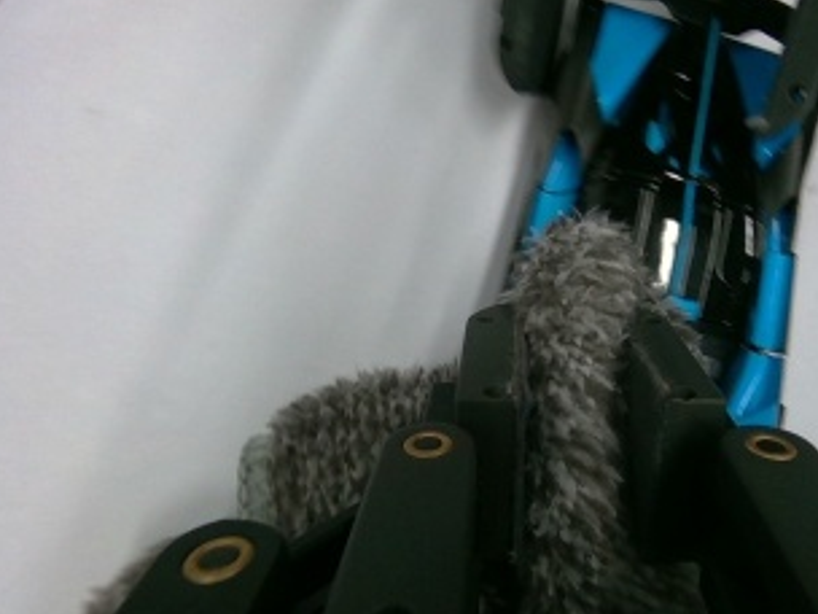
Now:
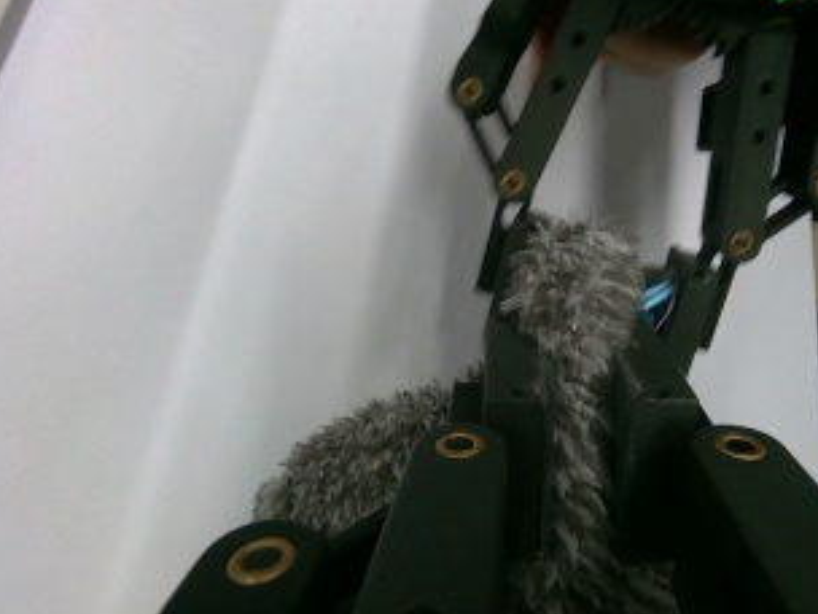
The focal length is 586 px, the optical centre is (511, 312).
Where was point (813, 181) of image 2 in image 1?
moved
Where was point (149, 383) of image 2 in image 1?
[293, 82]
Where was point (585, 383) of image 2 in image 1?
moved
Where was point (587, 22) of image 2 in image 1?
moved
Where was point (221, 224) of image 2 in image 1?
out of view
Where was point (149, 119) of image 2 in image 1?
out of view
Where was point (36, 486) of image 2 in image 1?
[163, 156]
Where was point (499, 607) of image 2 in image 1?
on the gripper
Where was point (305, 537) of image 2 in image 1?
on the gripper
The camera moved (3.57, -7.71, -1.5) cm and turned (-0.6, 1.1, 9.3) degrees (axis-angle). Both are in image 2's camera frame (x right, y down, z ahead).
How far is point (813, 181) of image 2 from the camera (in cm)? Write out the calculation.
In image 1: it moved, so can't triangulate
Depth ~ 12.8 cm
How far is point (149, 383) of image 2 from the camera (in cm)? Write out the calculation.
In image 1: (293, 82)
Lens distortion: small
Corrected for the turn = (293, 82) rotated by (0.6, -1.1, -9.3) degrees = (244, 113)
Disparity in y = 113 - 383 = -270 px
Pixels from centre = 113 - 312 = -199 px
Depth = (focal length * move down - pixels from centre * move ahead) / disparity = (586 * (-7.71) - (-199) * (-1.5)) / (-270) = (-4518.06 - 298.5) / (-270) = -4816.56 / (-270) = 17.8 cm
